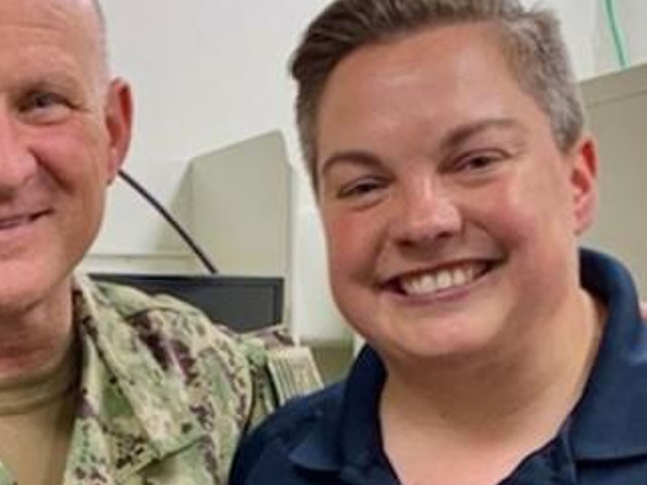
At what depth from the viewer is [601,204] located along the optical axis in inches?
71.5

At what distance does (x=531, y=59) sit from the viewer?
3.28ft

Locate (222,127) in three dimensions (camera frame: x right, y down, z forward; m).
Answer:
(-0.19, -0.21, 2.27)

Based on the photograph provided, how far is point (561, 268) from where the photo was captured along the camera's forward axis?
3.25 ft

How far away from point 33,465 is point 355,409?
0.30m

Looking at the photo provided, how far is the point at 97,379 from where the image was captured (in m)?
1.14

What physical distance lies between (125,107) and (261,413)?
0.36 metres

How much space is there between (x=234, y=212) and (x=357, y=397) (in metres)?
0.86

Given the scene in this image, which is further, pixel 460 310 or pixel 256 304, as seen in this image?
pixel 256 304

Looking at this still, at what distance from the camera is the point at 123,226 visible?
207cm

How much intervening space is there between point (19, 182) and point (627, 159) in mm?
1008

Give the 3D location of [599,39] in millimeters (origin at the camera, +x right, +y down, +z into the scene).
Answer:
(548, -408, 2571)

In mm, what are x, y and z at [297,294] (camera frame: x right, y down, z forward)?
(-44, 84, 1960)

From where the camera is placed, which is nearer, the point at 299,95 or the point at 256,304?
the point at 299,95

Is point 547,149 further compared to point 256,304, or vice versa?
point 256,304

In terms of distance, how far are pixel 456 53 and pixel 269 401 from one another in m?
0.49

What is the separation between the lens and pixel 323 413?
3.63 feet

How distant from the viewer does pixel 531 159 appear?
0.98 m

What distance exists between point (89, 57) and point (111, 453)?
0.36 meters

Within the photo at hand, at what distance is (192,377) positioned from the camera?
1.25 m

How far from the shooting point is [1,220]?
3.37 feet
